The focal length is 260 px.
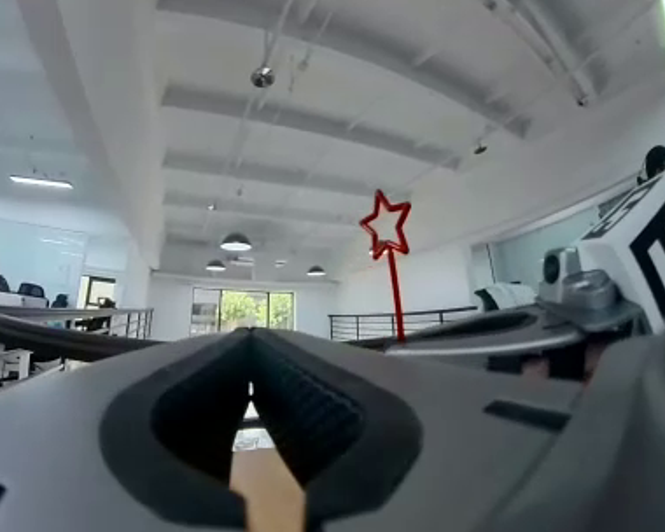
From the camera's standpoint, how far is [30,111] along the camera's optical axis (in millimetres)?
1664

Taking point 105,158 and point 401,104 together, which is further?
point 401,104

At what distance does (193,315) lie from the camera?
19.233 ft

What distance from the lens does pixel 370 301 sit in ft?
22.908

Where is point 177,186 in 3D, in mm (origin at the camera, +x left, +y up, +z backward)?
(2973, 1479, -4366)

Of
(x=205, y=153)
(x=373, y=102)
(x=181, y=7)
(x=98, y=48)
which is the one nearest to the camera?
(x=98, y=48)

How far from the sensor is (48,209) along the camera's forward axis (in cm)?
301.5

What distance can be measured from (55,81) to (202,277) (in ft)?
18.935

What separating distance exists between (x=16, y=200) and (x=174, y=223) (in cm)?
349.2

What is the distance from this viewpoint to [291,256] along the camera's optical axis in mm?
7037

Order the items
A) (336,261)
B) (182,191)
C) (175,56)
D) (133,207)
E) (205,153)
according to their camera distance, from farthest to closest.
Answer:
(336,261) → (182,191) → (205,153) → (133,207) → (175,56)

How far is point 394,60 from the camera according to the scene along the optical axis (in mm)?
2363

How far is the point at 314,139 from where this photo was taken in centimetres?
368.7

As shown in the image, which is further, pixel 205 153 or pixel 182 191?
pixel 182 191

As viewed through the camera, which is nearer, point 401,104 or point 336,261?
point 401,104

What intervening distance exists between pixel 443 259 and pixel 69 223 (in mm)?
7806

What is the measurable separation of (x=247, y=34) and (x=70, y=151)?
3.973 metres

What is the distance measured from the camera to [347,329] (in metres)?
7.241

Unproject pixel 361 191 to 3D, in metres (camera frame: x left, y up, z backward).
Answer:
(-0.626, 1.476, -5.385)

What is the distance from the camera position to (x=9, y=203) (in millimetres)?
2502

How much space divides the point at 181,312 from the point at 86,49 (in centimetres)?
621.1

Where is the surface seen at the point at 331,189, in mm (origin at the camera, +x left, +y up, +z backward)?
(-23, 1444, -5046)

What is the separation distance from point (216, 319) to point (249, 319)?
821 mm
